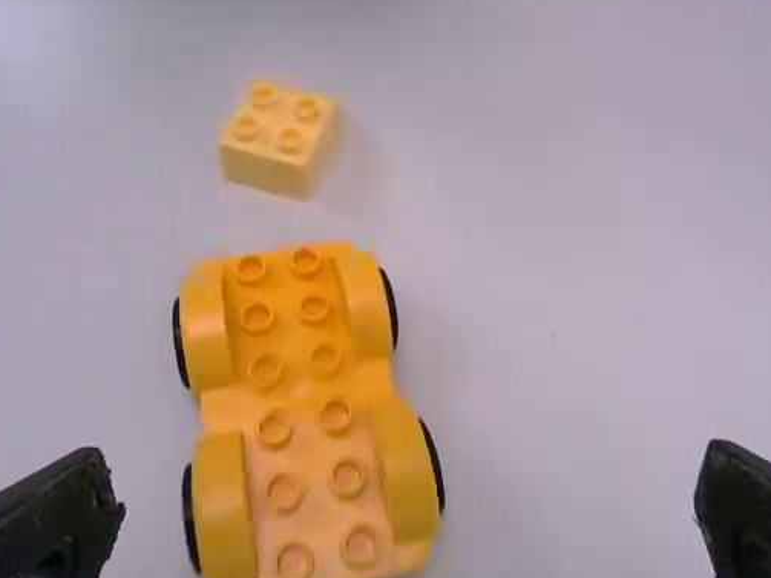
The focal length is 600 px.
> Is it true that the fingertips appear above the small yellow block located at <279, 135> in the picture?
no
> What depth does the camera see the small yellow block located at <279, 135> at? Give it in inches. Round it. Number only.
8
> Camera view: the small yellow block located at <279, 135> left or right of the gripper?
left
